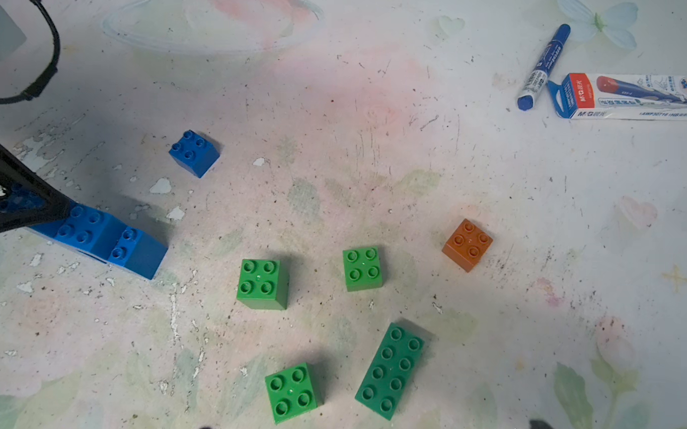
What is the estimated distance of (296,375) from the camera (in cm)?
24.5

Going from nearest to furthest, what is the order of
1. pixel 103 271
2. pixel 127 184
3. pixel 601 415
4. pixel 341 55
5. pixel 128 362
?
1. pixel 601 415
2. pixel 128 362
3. pixel 103 271
4. pixel 127 184
5. pixel 341 55

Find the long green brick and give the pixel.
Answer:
(389,372)

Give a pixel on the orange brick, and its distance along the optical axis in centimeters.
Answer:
(468, 243), 29.6 centimeters

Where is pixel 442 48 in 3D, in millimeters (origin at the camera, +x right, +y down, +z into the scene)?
(121, -185, 419)

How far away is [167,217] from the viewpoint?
346mm

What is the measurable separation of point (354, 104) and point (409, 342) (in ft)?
0.815

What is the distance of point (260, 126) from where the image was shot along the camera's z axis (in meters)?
0.385

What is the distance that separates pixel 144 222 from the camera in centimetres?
34.5

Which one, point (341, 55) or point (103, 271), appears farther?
point (341, 55)

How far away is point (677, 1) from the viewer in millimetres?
435

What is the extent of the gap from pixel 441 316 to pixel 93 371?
11.79 inches

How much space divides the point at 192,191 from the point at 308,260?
0.139m

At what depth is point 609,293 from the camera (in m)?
0.290

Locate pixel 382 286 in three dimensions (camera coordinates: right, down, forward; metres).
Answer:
(0.037, 0.063, 0.305)

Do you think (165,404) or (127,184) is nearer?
(165,404)

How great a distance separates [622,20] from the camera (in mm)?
426

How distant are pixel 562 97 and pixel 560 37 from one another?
7.1 centimetres

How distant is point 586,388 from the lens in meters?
0.261
